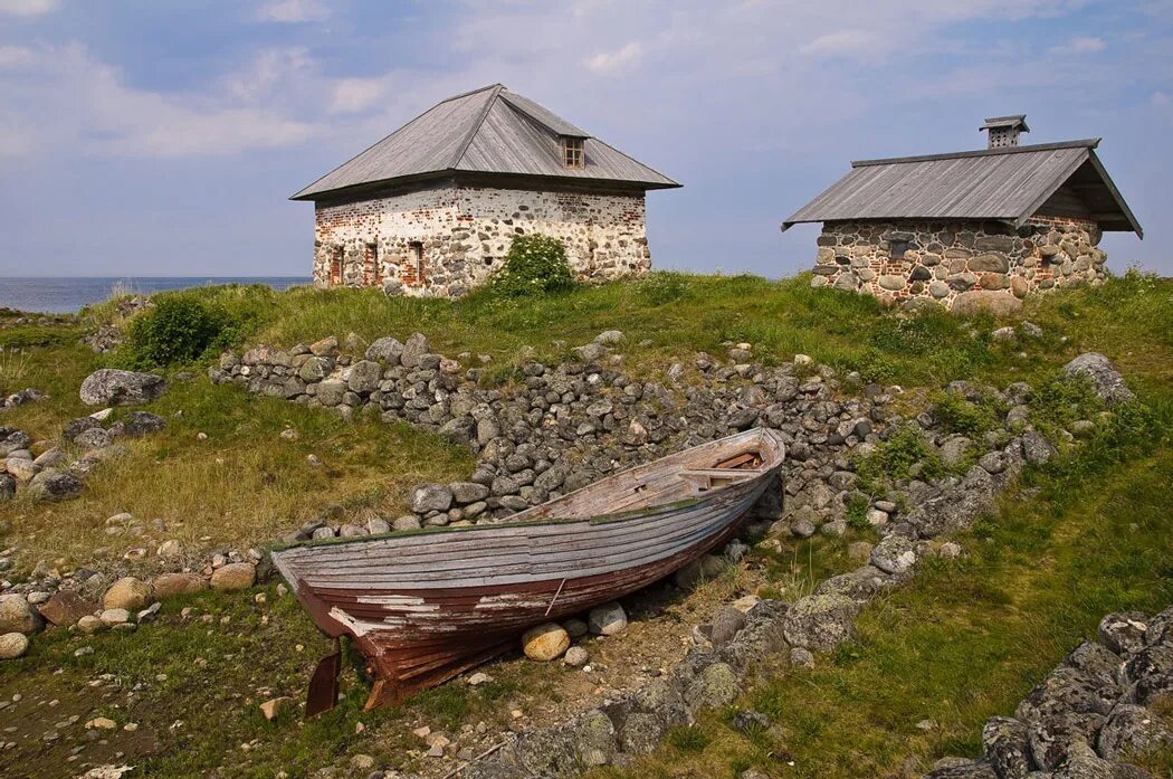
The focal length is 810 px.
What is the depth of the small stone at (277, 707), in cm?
839.1
